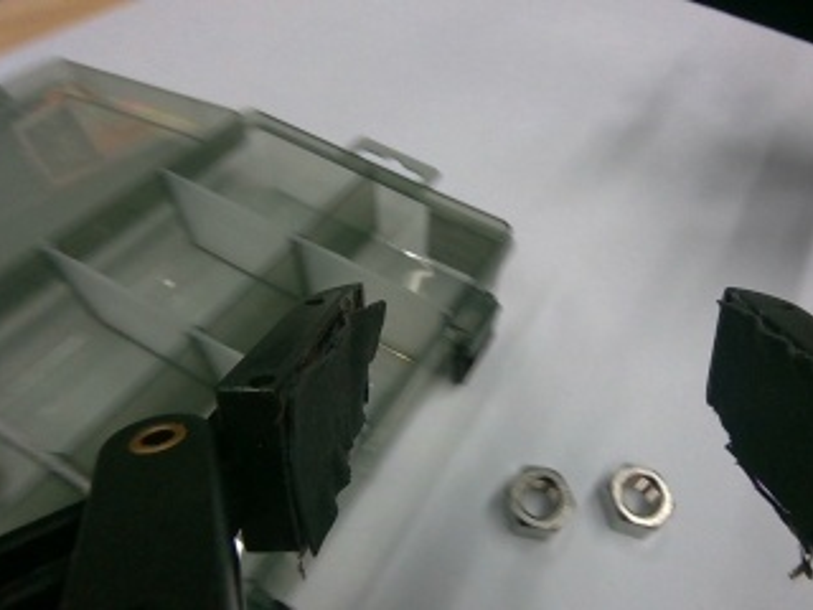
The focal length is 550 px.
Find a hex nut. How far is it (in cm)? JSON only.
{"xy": [539, 501], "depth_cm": 18.8}
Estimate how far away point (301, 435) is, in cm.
7.2
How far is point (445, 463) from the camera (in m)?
0.197
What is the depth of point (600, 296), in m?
0.252
